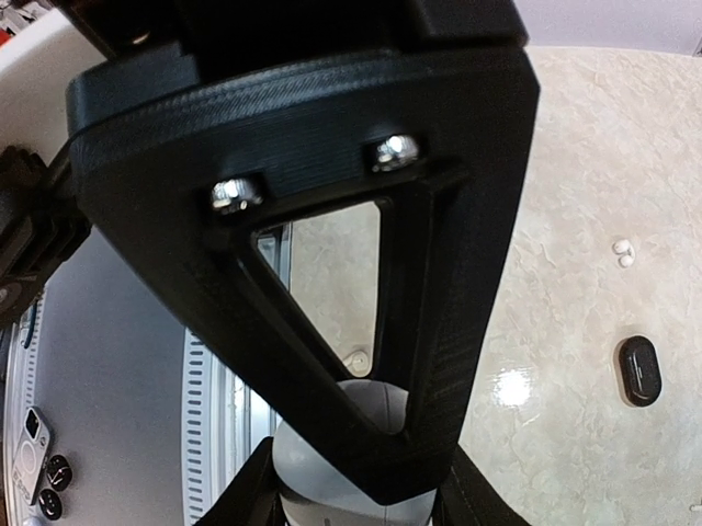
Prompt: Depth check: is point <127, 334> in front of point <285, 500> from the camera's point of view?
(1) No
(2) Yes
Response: 1

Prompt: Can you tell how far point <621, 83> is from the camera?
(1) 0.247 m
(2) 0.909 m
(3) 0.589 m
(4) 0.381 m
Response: 4

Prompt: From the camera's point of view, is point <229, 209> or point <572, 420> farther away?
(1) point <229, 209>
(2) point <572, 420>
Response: 2

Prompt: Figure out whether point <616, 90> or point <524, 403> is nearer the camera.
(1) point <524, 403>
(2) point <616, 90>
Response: 1

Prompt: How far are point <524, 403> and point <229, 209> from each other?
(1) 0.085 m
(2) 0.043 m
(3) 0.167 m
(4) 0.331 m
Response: 4

